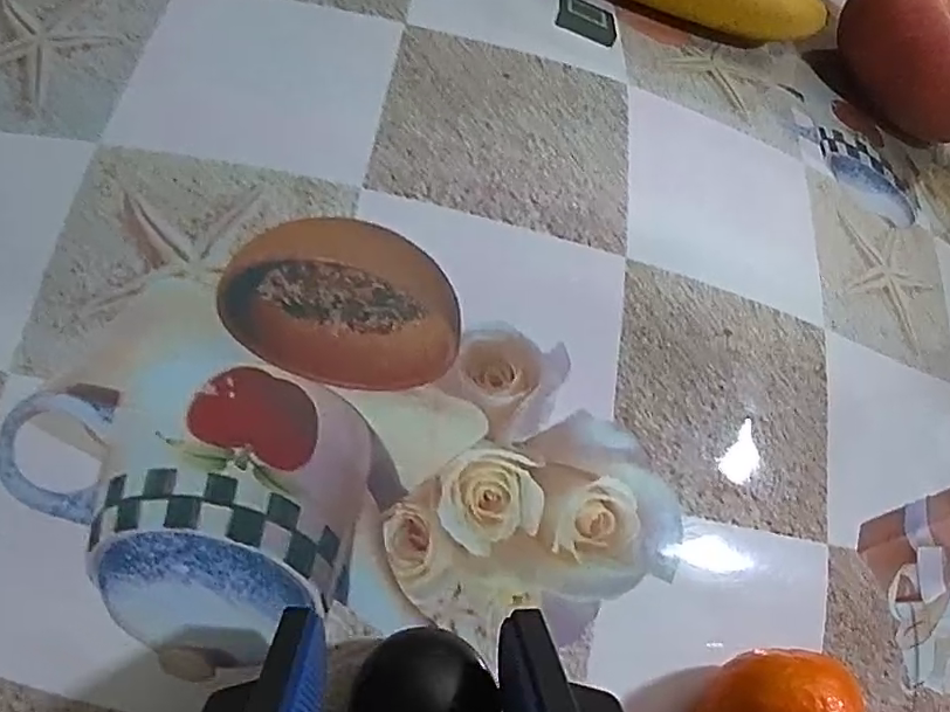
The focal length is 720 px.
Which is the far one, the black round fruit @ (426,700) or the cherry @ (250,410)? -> the cherry
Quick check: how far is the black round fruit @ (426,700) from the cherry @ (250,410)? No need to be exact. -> 7 cm
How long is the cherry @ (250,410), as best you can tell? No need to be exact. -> 3 cm
